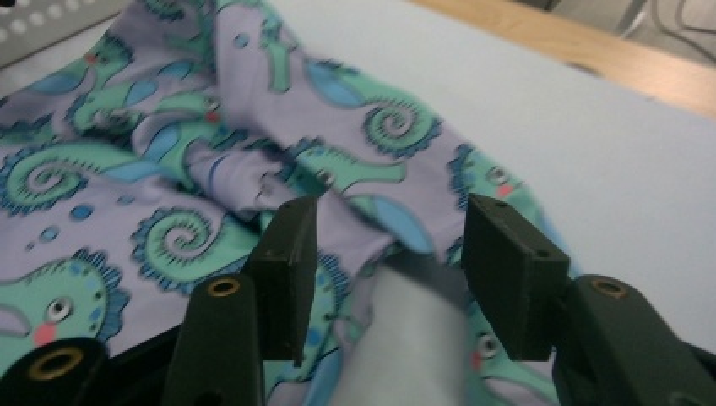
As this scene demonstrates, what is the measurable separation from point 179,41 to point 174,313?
8.71 inches

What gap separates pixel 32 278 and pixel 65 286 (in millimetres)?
13

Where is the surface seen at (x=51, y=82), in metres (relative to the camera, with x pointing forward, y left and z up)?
(0.267, 0.224, 0.088)

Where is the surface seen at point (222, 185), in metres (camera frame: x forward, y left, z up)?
(0.180, 0.066, 0.008)

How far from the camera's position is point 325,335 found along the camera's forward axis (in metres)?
0.15

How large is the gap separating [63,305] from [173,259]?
1.56 inches

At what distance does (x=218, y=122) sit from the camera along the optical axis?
0.22 meters

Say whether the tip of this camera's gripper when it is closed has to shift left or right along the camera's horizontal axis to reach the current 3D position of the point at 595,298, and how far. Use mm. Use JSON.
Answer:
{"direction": "right", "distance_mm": 33}

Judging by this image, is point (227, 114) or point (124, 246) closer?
point (124, 246)

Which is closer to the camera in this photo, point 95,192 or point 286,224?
point 286,224

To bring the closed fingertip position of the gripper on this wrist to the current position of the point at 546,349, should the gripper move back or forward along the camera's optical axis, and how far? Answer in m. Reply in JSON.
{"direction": "back", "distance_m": 0.037}

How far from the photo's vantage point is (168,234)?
15.7 centimetres

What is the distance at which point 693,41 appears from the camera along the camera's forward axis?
132.7cm

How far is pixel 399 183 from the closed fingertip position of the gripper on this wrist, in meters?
0.07

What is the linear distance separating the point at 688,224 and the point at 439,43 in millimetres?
207

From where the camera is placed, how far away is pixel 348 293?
158mm

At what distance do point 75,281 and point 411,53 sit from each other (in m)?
0.26

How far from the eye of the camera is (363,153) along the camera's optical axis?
184 millimetres

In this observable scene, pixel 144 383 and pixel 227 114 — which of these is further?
pixel 227 114

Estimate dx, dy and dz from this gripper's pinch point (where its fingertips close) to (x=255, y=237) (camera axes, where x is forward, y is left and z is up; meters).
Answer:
(0.058, 0.056, -0.010)

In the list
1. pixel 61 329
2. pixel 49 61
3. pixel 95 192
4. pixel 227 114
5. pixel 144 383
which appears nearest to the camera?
pixel 144 383

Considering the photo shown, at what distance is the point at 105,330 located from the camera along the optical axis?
0.13 m

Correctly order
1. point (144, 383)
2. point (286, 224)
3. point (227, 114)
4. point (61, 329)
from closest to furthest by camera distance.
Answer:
point (144, 383)
point (286, 224)
point (61, 329)
point (227, 114)

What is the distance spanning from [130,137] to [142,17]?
4.59 inches

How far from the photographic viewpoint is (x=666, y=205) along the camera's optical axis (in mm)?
206

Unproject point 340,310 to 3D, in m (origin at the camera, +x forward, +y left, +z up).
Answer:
(0.153, 0.007, -0.045)

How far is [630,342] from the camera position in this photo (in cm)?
5.4
